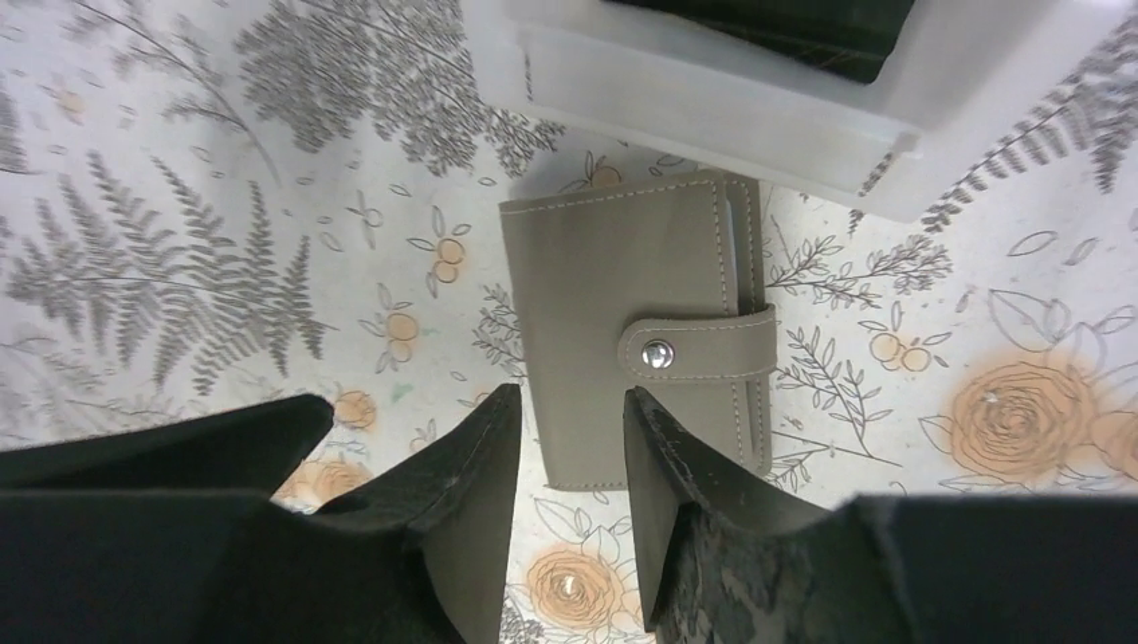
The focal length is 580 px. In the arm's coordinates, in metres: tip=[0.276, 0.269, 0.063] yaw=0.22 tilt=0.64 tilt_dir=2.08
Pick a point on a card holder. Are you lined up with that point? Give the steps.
Card holder: pixel (646, 314)
Spot straight below the gripper: (600, 350)
Gap right in the picture: about 0.014 m
Gap up in the picture: about 0.013 m
Picture right, in the arm's axes = (cos(yaw), sin(yaw)) = (cos(0.22), sin(0.22)) = (0.976, 0.218)
Picture up, in the arm's axes = (-sin(yaw), cos(yaw)) = (-0.218, 0.976)
Move = gap right * picture right + gap up * picture up = 0.014 * (0.976, 0.218) + 0.013 * (-0.218, 0.976) = (0.011, 0.016) m
Goal = tip + move = (0.276, 0.269) + (0.011, 0.016) = (0.287, 0.285) m
Distance to move = sqrt(0.011^2 + 0.016^2) = 0.019 m
Lined up (within 0.02 m)? 0.019 < 0.02, so yes
